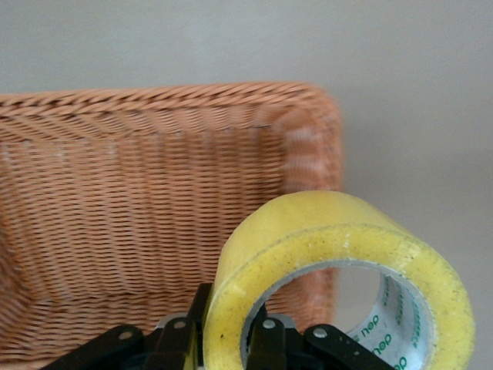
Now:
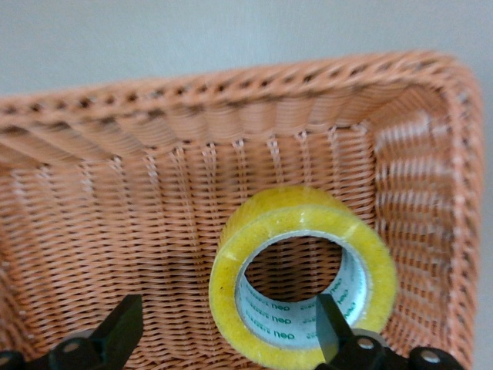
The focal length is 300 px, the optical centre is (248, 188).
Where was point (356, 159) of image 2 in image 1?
[269, 152]
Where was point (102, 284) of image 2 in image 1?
[72, 234]
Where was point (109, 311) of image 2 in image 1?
[78, 254]
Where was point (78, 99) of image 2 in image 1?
[49, 100]
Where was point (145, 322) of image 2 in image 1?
[105, 264]
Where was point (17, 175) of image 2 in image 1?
[6, 146]
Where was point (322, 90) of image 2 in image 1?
[227, 104]
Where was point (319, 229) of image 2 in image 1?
moved
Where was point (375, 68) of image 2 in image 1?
[265, 91]
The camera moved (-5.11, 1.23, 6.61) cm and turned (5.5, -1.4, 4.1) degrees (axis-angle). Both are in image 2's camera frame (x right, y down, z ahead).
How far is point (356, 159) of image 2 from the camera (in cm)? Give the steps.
Same point in image 1: (269, 152)
Lens distortion: small
Without the rotation = (269, 152) rotated by (-5.5, 1.4, -4.1) degrees = (275, 179)
Shift in x = 275 - 356 = -81 px
Pixels from centre = 275 - 248 = 27 px
Depth = (focal length * move right - pixels from centre * move ahead) / shift = (300 * (-5.11) - 27 * 6.61) / (-81) = (-1533 - 178.47) / (-81) = -1711.47 / (-81) = 21.1 cm
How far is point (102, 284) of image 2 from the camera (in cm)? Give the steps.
Same point in image 1: (72, 234)
Lens distortion: small
Without the rotation = (72, 234) rotated by (-5.5, 1.4, -4.1) degrees = (83, 276)
Shift in x = 83 - 102 = -19 px
Pixels from centre = 83 - 248 = -165 px
Depth = (focal length * move right - pixels from centre * move ahead) / shift = (300 * (-5.11) - (-165) * 6.61) / (-19) = (-1533 - (-1090.65)) / (-19) = -442.35 / (-19) = 23.3 cm
